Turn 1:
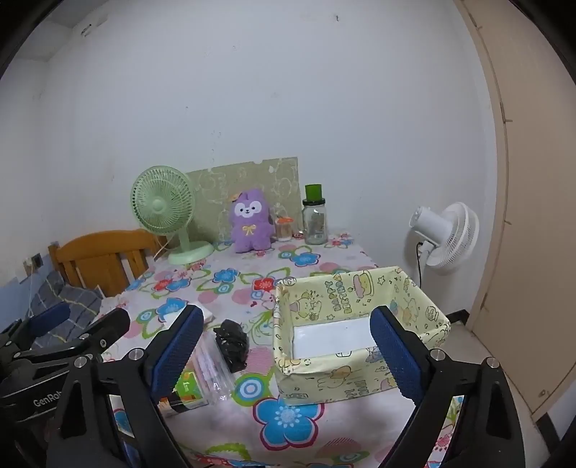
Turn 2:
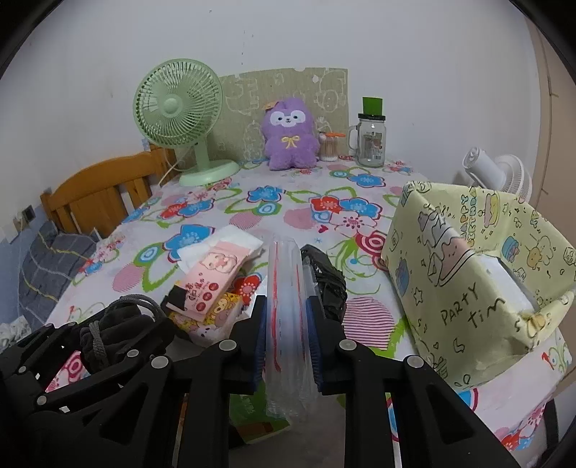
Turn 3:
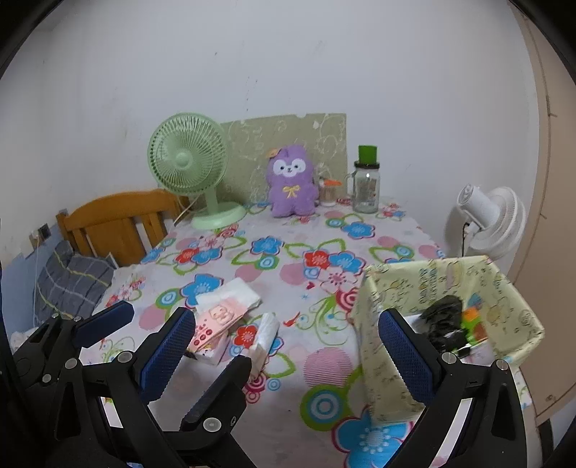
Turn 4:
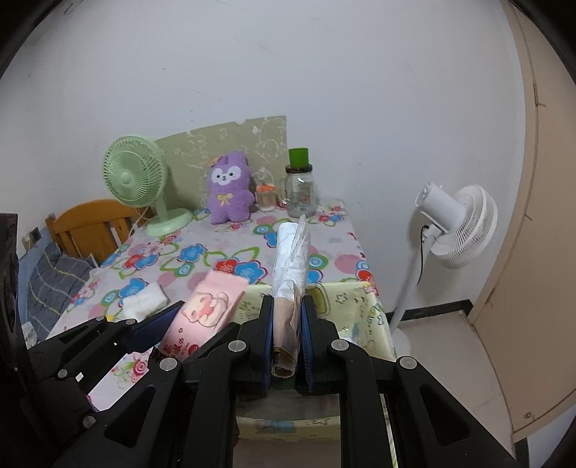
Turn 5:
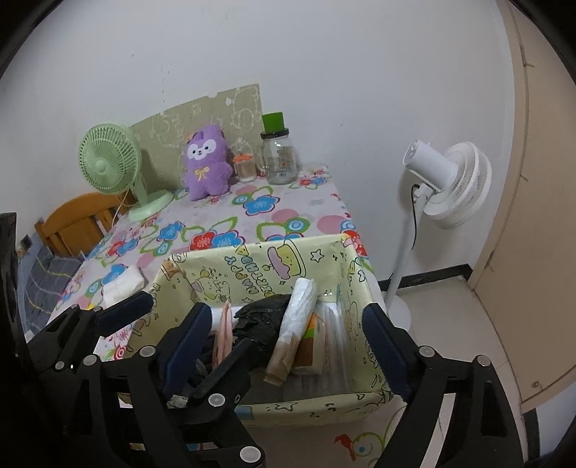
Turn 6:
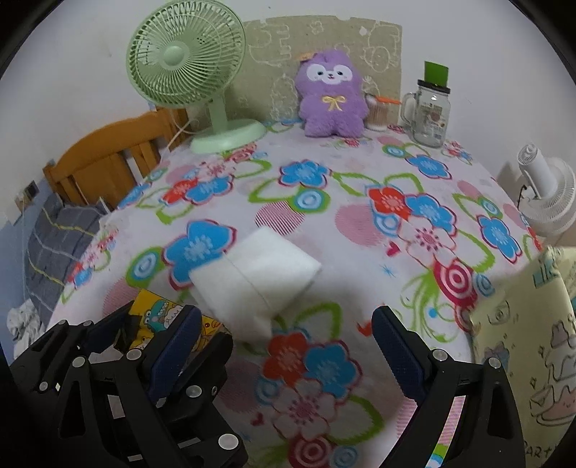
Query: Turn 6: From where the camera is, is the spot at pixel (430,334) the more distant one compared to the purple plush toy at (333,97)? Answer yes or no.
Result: no
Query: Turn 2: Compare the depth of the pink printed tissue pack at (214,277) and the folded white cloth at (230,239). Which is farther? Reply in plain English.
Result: The folded white cloth sits farther back.
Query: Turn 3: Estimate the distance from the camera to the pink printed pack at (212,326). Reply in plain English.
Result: Depth: 256 millimetres.
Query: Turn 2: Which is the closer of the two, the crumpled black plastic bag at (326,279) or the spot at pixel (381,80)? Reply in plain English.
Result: Pretty sure it's the crumpled black plastic bag at (326,279).
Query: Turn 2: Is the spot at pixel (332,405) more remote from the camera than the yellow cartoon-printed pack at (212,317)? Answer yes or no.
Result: no
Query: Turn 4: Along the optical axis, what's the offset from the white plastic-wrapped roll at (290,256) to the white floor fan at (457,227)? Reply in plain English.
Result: My estimate is 385 millimetres.
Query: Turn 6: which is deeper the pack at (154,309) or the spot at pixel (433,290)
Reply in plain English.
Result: The spot at pixel (433,290) is farther.
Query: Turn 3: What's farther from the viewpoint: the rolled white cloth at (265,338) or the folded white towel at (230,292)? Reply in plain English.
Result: The folded white towel sits farther back.
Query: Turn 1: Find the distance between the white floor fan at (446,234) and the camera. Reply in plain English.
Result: Roughly 641 millimetres.
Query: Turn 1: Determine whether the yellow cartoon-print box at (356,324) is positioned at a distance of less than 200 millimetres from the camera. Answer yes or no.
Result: no
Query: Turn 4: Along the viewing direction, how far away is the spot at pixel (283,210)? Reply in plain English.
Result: Estimated at 656 millimetres.
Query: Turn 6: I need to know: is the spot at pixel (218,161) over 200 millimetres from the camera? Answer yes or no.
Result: yes
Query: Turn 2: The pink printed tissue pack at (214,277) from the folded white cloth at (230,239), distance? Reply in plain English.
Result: Around 67 millimetres, point to point.
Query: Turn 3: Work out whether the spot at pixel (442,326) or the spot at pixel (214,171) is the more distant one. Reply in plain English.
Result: It would be the spot at pixel (214,171).
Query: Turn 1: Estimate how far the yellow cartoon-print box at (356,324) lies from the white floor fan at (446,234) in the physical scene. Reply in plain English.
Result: It comes to 577 millimetres.
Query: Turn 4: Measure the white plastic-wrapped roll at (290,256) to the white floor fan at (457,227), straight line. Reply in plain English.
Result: Approximately 640 millimetres.
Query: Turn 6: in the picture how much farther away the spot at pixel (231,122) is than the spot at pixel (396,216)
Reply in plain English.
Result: Roughly 234 millimetres.
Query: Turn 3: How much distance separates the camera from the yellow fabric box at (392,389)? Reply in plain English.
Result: Maybe 124 millimetres.
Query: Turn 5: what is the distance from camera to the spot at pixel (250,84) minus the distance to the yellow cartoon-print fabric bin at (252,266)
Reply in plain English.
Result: My estimate is 284 millimetres.
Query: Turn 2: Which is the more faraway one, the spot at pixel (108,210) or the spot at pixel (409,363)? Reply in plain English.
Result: The spot at pixel (108,210), it's more distant.
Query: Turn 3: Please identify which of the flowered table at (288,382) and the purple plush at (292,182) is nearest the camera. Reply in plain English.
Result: The flowered table is nearer.
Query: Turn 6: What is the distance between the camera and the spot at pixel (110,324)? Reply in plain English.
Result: Its depth is about 105 millimetres.
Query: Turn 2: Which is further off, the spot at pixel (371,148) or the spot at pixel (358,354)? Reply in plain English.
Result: It would be the spot at pixel (371,148).
